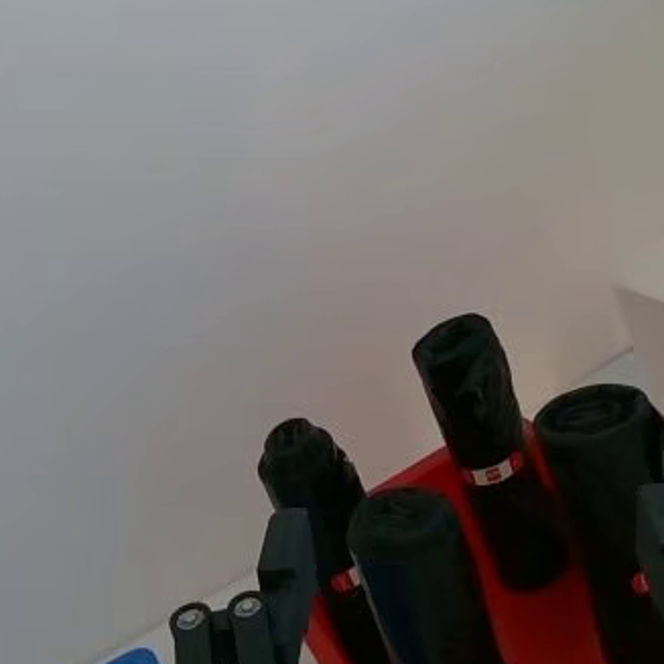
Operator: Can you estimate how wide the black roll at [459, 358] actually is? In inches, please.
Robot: 1.4
